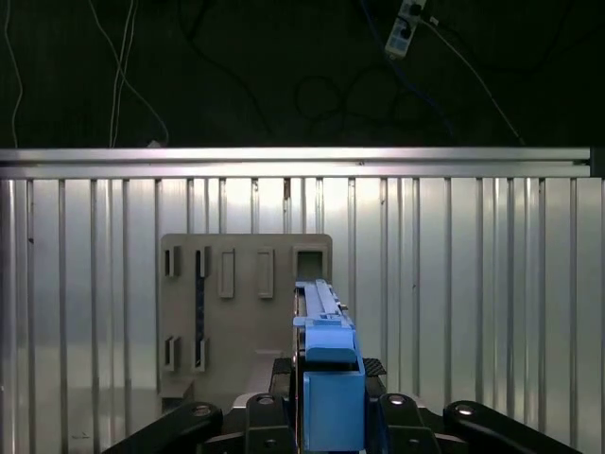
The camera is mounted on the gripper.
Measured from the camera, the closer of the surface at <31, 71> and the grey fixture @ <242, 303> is the grey fixture @ <242, 303>.
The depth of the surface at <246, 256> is 0.5 meters.
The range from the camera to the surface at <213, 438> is 0.1 meters.
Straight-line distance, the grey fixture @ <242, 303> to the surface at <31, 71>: 1.3 meters.
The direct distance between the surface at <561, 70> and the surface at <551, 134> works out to 0.2 meters.
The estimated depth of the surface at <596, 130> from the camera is 1.3 meters.
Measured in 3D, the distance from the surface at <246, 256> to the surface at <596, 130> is 1.4 meters.
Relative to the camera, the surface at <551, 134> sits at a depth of 1.3 meters.
